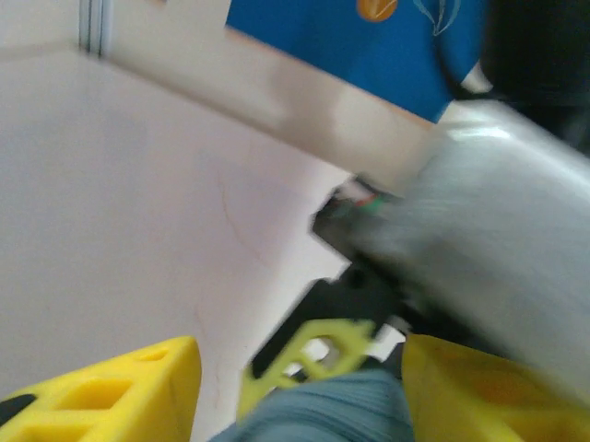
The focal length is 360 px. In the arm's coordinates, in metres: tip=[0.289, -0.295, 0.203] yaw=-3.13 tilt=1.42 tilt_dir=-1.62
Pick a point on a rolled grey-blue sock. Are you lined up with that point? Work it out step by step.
Rolled grey-blue sock: at (323, 410)
Going straight down, the gripper lands at: (278, 392)
Gap right in the image ≈ 0.007 m
Gap up in the image ≈ -0.012 m
Image right, in the arm's axes = (cos(yaw), sin(yaw)) = (cos(-3.13), sin(-3.13)) = (-1.000, -0.012)
Image up, in the arm's axes = (-sin(yaw), cos(yaw)) = (0.012, -1.000)
Move = gap right × image right + gap up × image up = 0.007 × (-1.000, -0.012) + (-0.012) × (0.012, -1.000) = (-0.007, 0.012) m
New position = tip + move = (0.289, -0.295) + (-0.007, 0.012) = (0.282, -0.283) m
Distance to move = √((-0.007)² + 0.012²) = 0.014 m
Lined up (within 0.02 m)? 0.014 < 0.02, so yes
